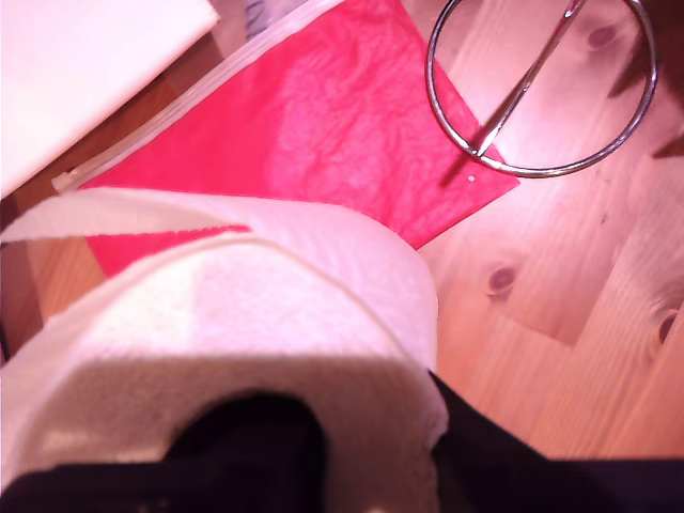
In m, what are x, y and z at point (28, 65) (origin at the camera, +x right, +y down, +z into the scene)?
(-0.173, -0.106, 0.261)

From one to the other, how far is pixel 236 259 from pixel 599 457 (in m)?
0.28

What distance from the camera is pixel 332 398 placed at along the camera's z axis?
96mm

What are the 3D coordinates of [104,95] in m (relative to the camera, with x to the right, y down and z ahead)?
(-0.138, -0.094, 0.273)

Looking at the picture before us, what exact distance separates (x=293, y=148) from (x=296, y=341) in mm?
233

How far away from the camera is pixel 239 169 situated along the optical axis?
0.31m

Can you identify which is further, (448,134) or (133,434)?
(448,134)

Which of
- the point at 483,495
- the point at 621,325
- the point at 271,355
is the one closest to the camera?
the point at 483,495

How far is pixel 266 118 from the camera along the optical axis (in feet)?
1.02

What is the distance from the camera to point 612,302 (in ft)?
0.95

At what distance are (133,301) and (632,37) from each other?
0.32 m

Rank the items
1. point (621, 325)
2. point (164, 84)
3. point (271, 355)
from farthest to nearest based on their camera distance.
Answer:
point (164, 84), point (621, 325), point (271, 355)

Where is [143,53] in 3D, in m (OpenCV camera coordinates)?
(-0.114, -0.116, 0.270)

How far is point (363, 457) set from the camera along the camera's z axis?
95mm

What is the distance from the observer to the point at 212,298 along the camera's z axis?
0.10 metres

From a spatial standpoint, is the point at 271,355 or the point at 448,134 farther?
the point at 448,134

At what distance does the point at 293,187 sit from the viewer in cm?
30.9

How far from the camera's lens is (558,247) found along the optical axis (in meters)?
0.29

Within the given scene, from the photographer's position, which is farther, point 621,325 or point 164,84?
point 164,84

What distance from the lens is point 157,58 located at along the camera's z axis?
10.72 inches

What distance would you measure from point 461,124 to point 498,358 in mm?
146

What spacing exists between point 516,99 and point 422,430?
25.9cm

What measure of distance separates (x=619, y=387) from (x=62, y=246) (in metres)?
0.37
